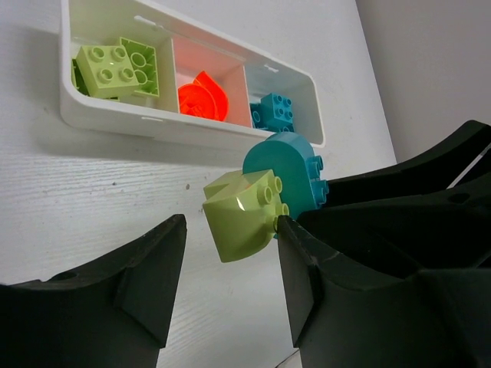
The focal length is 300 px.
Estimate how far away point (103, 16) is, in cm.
22.9
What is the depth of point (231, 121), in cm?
33.2
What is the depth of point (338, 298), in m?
0.06
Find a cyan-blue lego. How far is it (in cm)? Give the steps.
Location: (287, 153)
Edges: (260, 142), (325, 202)
Span in pixels = sqrt((325 - 260)^2 + (202 - 142)^2) = 88 px
Real span ≈ 5.1 cm
Distance = focal length * real span / span in pixels = 300 * 5.1 / 88 = 17.4 cm
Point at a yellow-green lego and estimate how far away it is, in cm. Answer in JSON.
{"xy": [242, 207], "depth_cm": 14.0}
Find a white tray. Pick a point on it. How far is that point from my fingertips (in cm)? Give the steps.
Where the fingertips would meet: pixel (235, 221), depth ≈ 14.9 cm
White tray: pixel (189, 47), depth ≈ 28.2 cm
Forward = object depth - fingertip depth = 28.2 - 14.9 = 13.3 cm
Right of the fingertips ≈ -4.8 cm
Down from the fingertips ≈ -14.9 cm
Distance = sqrt(forward^2 + right^2 + down^2) = sqrt(13.3^2 + (-4.8)^2 + (-14.9)^2) = 20.5 cm
